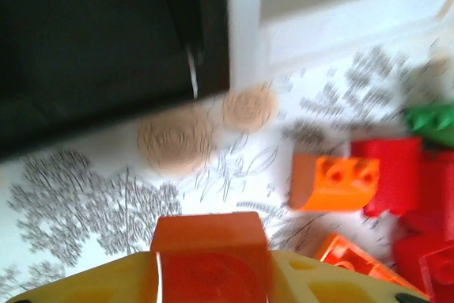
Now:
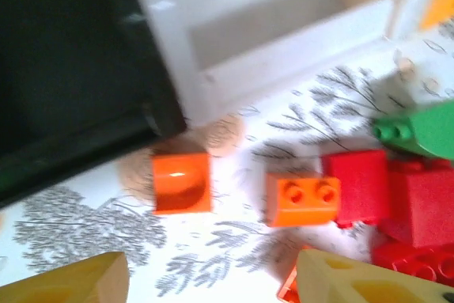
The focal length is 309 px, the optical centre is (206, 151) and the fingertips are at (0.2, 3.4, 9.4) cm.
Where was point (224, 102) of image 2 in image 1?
[271, 66]
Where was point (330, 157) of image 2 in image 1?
[363, 142]
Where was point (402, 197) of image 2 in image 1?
[434, 188]
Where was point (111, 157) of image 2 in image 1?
[137, 115]
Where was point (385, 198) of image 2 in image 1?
[415, 188]
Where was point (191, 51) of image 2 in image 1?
out of view
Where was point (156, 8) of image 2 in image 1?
out of view
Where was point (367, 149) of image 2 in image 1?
[397, 138]
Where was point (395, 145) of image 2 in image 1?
[428, 135]
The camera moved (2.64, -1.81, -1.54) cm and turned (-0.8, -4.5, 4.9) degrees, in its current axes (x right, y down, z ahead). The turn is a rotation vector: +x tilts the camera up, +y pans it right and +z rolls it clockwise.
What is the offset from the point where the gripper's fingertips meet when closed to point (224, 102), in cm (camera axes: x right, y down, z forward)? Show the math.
Same point in image 1: (271, 66)
Lens distortion: small
Without the rotation = (271, 66) rotated by (0.8, 4.5, -4.9) degrees = (289, 53)
Disparity in x = 289 - 224 = 65 px
Pixels from centre = 289 - 206 = 83 px
Depth = (focal length * move right - pixels from centre * move ahead) / disparity = (309 * 2.64 - 83 * (-1.54)) / 65 = (815.76 - (-127.82)) / 65 = 943.58 / 65 = 14.5 cm
Right of the camera = (x - centre x) * depth / focal length = (224 - 206) * 14.5 / 309 = 0.8 cm
Down from the camera = (y - centre y) * depth / focal length = (102 - 151) * 14.5 / 309 = -2.3 cm
Offset = (right, down, depth) - fingertips = (0.8, -2.3, 14.5) - (0.2, 3.4, 9.4) = (0.6, -5.7, 5.1) cm
Would the fingertips close on that exact spot? no
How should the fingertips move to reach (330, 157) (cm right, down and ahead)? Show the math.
Same point in image 1: (363, 142)
Lens distortion: small
Without the rotation = (363, 142) rotated by (0.8, 4.5, -4.9) degrees = (393, 122)
Disparity in x = 393 - 330 = 63 px
Pixels from centre = 393 - 206 = 187 px
Depth = (focal length * move right - pixels from centre * move ahead) / disparity = (309 * 2.64 - 187 * (-1.54)) / 63 = (815.76 - (-287.98)) / 63 = 1103.74 / 63 = 17.5 cm
Right of the camera = (x - centre x) * depth / focal length = (330 - 206) * 17.5 / 309 = 7.0 cm
Down from the camera = (y - centre y) * depth / focal length = (157 - 151) * 17.5 / 309 = 0.3 cm
Offset = (right, down, depth) - fingertips = (7.0, 0.3, 17.5) - (0.2, 3.4, 9.4) = (6.8, -3.1, 8.1) cm
Would the fingertips close on that exact spot? no
